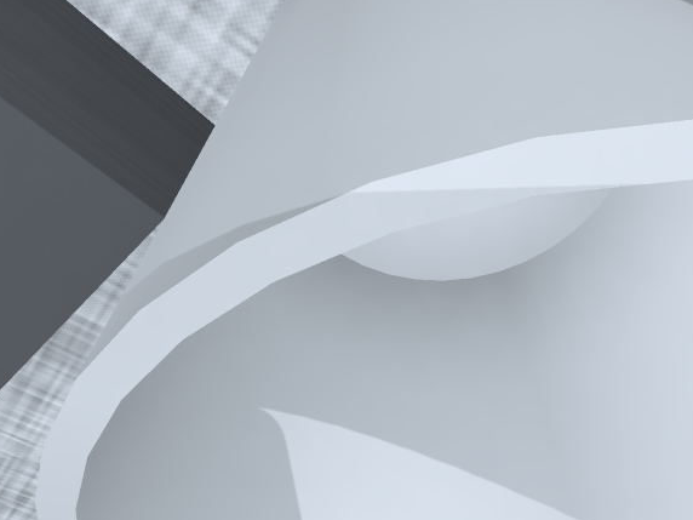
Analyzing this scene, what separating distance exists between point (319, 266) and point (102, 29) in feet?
0.22

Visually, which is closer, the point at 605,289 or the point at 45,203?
the point at 45,203

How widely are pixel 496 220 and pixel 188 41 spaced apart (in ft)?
0.26

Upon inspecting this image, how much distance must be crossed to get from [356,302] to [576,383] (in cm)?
5.0

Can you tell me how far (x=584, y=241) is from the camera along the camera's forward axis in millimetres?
137

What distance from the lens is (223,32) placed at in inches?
4.81

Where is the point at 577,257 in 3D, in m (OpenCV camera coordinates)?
(0.053, -0.001, 0.136)

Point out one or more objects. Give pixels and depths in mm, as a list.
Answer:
- mug [448, 325]: 139 mm

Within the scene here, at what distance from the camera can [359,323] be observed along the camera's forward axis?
13.3 centimetres

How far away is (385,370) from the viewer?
12.5 centimetres

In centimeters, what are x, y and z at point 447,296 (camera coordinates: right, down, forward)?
(2.5, 0.9, 14.7)

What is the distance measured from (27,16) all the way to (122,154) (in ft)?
0.10

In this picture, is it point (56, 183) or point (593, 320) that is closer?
point (56, 183)

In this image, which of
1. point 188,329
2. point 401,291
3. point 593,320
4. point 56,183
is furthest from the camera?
point 401,291

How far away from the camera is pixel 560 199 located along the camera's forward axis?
0.451ft

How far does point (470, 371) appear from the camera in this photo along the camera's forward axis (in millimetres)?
127

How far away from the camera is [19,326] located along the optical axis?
0.390 ft

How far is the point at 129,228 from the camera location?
0.10 metres
